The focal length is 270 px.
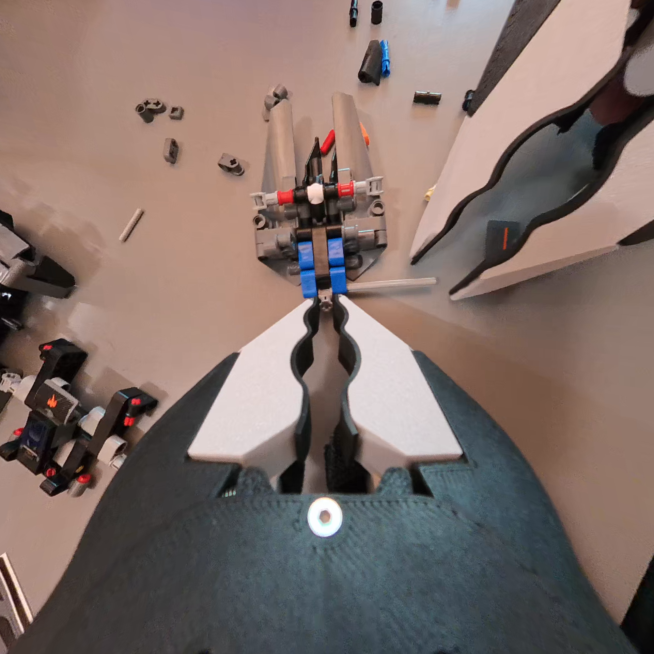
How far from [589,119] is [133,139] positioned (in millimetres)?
287

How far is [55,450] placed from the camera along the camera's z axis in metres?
0.152

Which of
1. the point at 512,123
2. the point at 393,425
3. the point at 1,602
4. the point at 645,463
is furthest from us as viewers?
the point at 1,602

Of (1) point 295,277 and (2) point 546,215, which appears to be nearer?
(2) point 546,215

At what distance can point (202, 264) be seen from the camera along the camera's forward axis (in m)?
0.172

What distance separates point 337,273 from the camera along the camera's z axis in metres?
0.144

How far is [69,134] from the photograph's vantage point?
19.6 cm

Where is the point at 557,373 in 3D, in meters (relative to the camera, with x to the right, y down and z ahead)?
(0.119, 0.024, 0.142)

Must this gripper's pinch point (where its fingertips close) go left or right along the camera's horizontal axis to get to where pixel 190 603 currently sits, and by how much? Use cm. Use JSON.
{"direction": "left", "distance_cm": 2.0}

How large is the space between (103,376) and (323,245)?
0.155 metres

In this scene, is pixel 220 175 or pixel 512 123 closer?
pixel 512 123

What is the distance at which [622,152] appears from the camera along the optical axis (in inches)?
3.37

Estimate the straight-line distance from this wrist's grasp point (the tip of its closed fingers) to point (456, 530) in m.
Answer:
0.118

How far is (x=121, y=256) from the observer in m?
0.178

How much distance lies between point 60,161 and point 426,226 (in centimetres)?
25.3

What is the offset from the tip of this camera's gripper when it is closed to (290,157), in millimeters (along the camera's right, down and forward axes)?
(-20, -80, 2)

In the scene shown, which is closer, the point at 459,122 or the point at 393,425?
the point at 393,425

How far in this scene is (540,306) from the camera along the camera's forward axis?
0.484ft

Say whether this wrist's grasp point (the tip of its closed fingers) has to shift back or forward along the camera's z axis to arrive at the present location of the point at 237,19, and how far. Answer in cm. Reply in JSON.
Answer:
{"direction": "forward", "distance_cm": 4.3}

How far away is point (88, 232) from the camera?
183 mm

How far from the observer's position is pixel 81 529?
0.510 feet

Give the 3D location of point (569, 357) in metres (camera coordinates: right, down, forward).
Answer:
(0.126, 0.016, 0.142)

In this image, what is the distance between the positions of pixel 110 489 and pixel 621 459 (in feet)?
0.674

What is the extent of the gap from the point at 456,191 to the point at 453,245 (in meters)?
0.046

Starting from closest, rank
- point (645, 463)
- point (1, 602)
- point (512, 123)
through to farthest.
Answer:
point (512, 123)
point (645, 463)
point (1, 602)

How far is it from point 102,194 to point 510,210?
260mm

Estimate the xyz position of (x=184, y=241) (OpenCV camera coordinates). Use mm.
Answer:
(-91, -55, 175)
